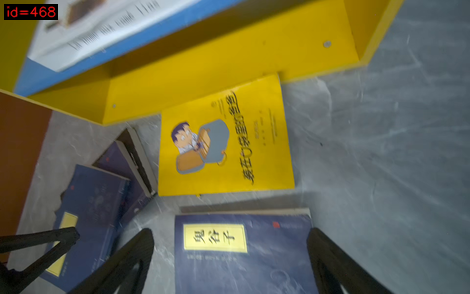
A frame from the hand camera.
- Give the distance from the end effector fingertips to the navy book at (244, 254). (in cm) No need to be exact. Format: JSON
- {"estimate_cm": 13}
